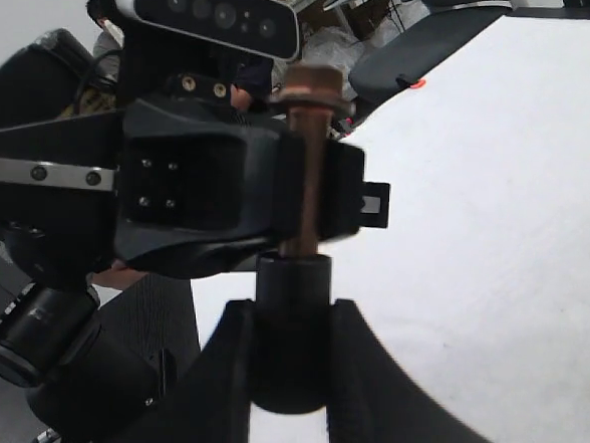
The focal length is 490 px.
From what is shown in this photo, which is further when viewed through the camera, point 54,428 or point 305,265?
point 54,428

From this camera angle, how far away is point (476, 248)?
431 millimetres

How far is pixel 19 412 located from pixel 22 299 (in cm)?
33.1

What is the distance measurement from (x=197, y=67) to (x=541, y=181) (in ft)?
1.219

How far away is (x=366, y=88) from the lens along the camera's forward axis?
1.682 m

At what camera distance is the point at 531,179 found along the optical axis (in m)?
0.456

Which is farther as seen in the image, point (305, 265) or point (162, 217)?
point (162, 217)

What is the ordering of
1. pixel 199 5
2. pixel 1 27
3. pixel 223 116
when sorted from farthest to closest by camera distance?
1. pixel 1 27
2. pixel 199 5
3. pixel 223 116

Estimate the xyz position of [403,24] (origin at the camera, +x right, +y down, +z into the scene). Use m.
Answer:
(0.510, -0.922, 2.272)

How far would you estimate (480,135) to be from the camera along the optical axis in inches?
21.73

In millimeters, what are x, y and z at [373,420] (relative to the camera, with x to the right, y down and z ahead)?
(11, 28, 72)

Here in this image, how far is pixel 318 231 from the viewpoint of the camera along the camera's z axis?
0.364ft

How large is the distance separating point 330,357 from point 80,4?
357.3 centimetres

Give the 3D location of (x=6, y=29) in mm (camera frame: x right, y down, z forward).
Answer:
(-1831, -1217, 3077)

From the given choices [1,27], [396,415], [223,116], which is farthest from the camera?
[1,27]

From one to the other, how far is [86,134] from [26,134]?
17 millimetres

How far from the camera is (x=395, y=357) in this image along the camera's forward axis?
393 mm

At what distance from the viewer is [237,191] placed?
117 mm

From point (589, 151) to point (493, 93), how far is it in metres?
0.185

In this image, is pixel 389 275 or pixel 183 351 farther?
pixel 183 351

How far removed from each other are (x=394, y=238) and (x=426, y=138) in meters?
0.173

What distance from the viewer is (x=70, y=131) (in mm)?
152

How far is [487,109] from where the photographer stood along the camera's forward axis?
22.92 inches
